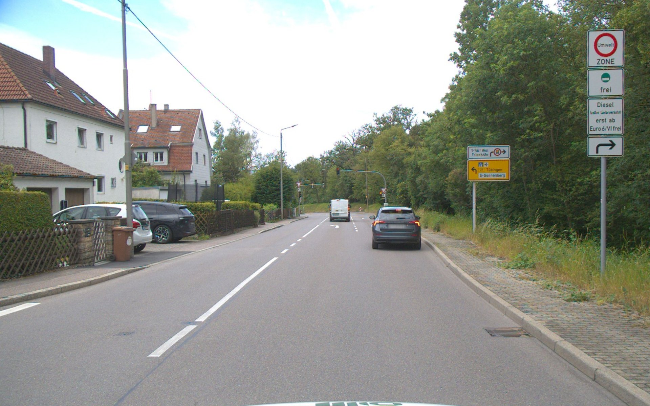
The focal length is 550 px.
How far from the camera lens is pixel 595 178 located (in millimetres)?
20680

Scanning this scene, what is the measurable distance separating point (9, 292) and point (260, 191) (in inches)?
1985

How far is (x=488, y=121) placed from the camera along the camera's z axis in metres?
26.4

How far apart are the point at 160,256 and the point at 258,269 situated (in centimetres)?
572

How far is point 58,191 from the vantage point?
22.5 metres

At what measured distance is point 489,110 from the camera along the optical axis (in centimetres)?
2741

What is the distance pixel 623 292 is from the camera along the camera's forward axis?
785 cm

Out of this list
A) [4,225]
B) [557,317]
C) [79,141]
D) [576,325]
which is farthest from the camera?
[79,141]

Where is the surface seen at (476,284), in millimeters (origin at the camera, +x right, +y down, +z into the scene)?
(2785, 1540, 10398)

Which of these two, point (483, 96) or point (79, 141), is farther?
point (79, 141)

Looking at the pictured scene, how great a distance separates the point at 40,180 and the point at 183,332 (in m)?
16.6

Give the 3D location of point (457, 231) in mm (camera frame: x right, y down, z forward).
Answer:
(5726, 1384, 24622)

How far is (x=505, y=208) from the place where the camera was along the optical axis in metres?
30.3

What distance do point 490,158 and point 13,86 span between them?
25220 millimetres

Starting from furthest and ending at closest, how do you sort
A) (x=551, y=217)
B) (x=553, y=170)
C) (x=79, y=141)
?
(x=79, y=141) > (x=551, y=217) > (x=553, y=170)

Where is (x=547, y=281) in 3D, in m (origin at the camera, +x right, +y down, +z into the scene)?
(4.34, 1.56, 10.92)

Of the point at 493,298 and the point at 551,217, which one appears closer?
the point at 493,298

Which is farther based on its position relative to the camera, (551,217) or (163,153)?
(163,153)

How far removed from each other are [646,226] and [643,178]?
123 inches

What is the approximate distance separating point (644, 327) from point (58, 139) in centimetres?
3226

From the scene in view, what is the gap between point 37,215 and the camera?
12.9m

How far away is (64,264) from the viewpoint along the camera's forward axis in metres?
15.3

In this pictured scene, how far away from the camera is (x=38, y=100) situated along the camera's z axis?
30.6 meters
